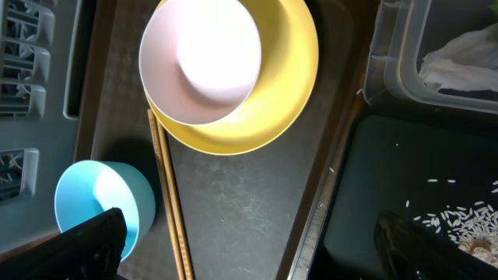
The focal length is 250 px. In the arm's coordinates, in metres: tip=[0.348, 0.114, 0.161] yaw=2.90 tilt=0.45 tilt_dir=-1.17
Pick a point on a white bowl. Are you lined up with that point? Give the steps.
White bowl: at (199, 63)
Spot straight below the gripper: (293, 162)
Error right in the picture ≈ -0.099 m
Error up in the picture ≈ 0.102 m
Picture right, in the arm's axes = (cos(yaw), sin(yaw)) = (cos(2.90), sin(2.90)) = (-0.971, 0.239)
Picture up, in the arm's axes = (-sin(yaw), cos(yaw)) = (-0.239, -0.971)
Move = error right × picture right + error up × picture up = -0.099 × (-0.971, 0.239) + 0.102 × (-0.239, -0.971) = (0.072, -0.123) m
Goal = tip + move = (0.348, 0.114) + (0.072, -0.123) = (0.420, -0.009) m
Length of the move = √(0.072² + (-0.123)²) = 0.143 m
Lined up (within 0.02 m)? 0.143 ≥ 0.02, so no
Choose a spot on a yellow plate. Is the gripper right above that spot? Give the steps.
Yellow plate: at (260, 120)
Spot straight below the gripper: (293, 162)
Error right in the picture ≈ -0.034 m
Error up in the picture ≈ 0.041 m
Picture right, in the arm's axes = (cos(yaw), sin(yaw)) = (cos(2.90), sin(2.90)) = (-0.971, 0.239)
Picture up, in the arm's axes = (-sin(yaw), cos(yaw)) = (-0.239, -0.971)
Move = error right × picture right + error up × picture up = -0.034 × (-0.971, 0.239) + 0.041 × (-0.239, -0.971) = (0.023, -0.048) m
Goal = tip + move = (0.348, 0.114) + (0.023, -0.048) = (0.371, 0.066) m
Length of the move = √(0.023² + (-0.048)²) = 0.053 m
Lined up (within 0.02 m)? 0.053 ≥ 0.02, so no
